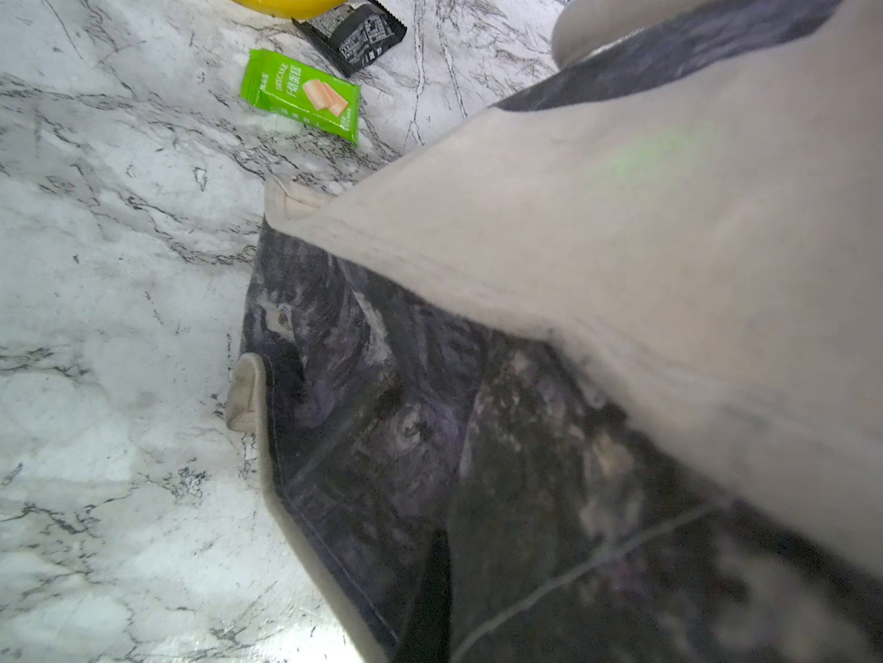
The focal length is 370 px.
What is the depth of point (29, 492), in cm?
18.4
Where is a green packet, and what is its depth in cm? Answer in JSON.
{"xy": [286, 88], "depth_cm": 26.5}
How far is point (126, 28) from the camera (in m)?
0.247
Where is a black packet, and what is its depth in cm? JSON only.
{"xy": [356, 31], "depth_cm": 29.2}
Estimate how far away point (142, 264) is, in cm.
22.2
